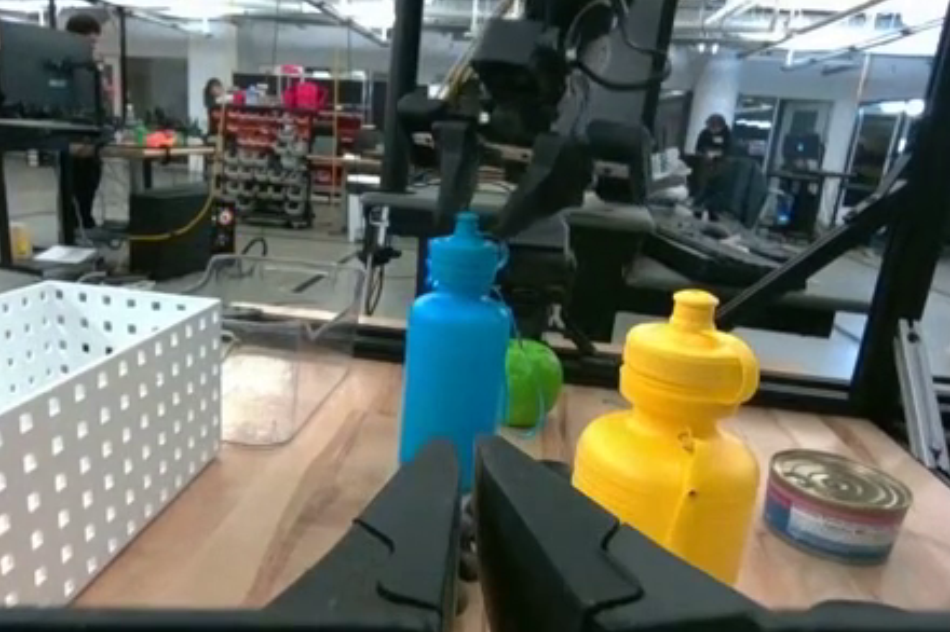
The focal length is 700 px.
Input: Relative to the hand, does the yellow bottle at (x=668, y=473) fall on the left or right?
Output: Right
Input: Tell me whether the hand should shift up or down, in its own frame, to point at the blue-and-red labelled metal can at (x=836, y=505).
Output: Down
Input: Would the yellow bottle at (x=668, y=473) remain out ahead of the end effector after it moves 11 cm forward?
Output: Yes
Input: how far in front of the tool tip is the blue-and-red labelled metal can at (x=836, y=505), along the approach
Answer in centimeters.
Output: Approximately 28.7 cm
